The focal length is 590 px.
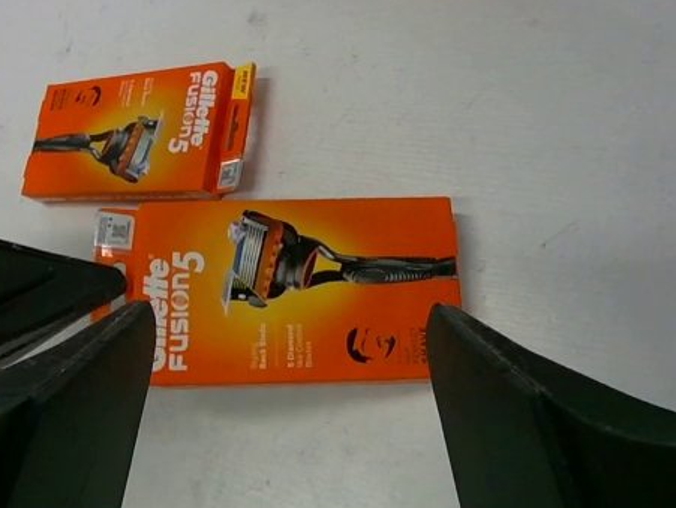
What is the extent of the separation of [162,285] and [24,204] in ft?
0.819

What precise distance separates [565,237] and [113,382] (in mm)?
280

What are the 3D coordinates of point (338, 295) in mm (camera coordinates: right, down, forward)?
(0, 22, 318)

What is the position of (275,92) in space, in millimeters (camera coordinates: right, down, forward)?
(-46, -118, 424)

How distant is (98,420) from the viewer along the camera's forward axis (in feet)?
0.348

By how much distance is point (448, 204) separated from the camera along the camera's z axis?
1.092 feet

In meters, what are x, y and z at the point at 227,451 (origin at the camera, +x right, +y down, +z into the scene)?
(-0.070, 0.124, 0.369)

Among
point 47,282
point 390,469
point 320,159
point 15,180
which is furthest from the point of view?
point 15,180

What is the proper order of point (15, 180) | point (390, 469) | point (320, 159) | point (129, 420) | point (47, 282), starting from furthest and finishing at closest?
point (15, 180) > point (320, 159) > point (390, 469) > point (47, 282) > point (129, 420)

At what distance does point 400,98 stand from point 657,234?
6.68 inches

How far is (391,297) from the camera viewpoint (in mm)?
319

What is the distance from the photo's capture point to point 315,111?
0.407 meters

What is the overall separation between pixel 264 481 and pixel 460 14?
1.055 ft

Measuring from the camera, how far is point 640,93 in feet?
1.115

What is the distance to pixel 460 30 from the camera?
385 millimetres

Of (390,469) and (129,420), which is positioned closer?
(129,420)

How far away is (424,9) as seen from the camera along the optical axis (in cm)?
39.8

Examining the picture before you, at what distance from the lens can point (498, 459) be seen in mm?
99

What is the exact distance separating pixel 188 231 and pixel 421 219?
0.130 m

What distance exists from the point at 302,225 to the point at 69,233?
236 millimetres

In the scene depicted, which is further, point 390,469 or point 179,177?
point 179,177

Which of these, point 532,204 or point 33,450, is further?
point 532,204

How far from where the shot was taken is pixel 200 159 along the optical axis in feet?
1.311
